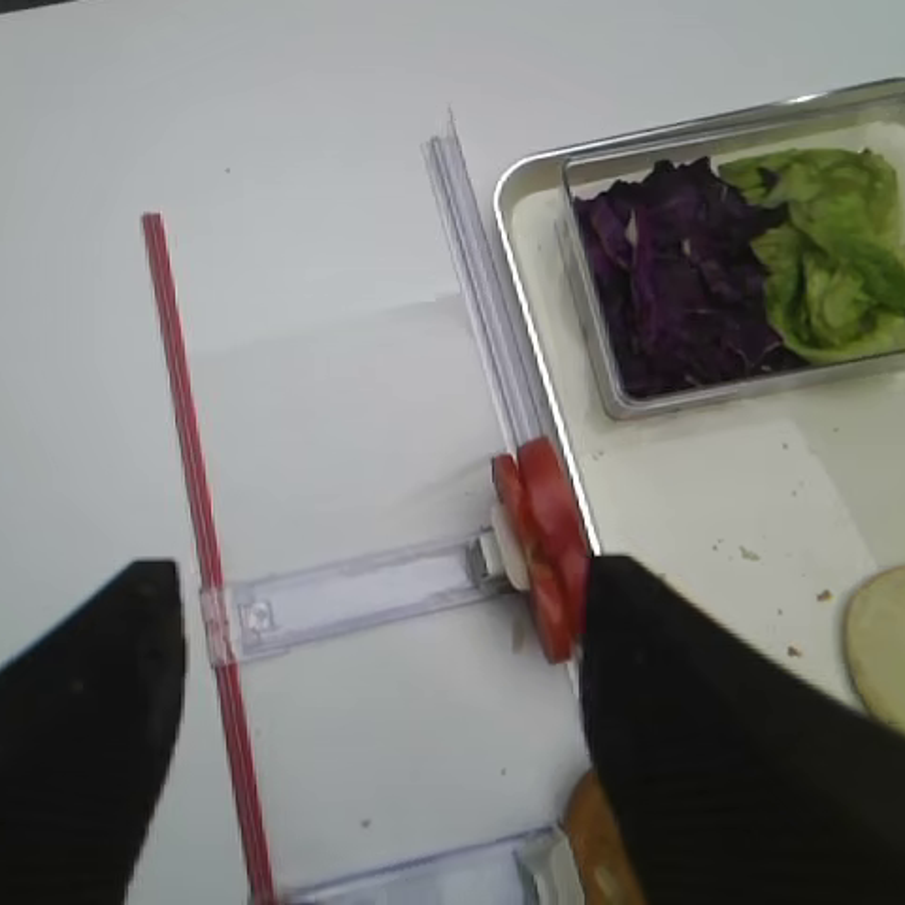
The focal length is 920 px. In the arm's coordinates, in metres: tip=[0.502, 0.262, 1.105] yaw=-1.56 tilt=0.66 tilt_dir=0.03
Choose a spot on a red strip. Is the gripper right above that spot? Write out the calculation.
Red strip: at (238, 745)
Spot straight below the gripper: (382, 667)
Offset right in the image ≈ -0.067 m
Offset up in the image ≈ -0.034 m
Image right, in the arm's axes = (cos(yaw), sin(yaw)) = (cos(-1.56), sin(-1.56)) = (0.011, -1.000)
Image up, in the arm's axes = (-sin(yaw), cos(yaw)) = (1.000, 0.011)
Move = offset right · image right + offset up · image up = -0.067 · (0.011, -1.000) + (-0.034) · (1.000, 0.011) = (-0.035, 0.067) m
Target = tip + move = (0.502, 0.262) + (-0.035, 0.067) = (0.467, 0.329) m
Distance to move = √((-0.035)² + 0.067²) = 0.076 m
Lined up (within 0.02 m)? 0.076 ≥ 0.02, so no
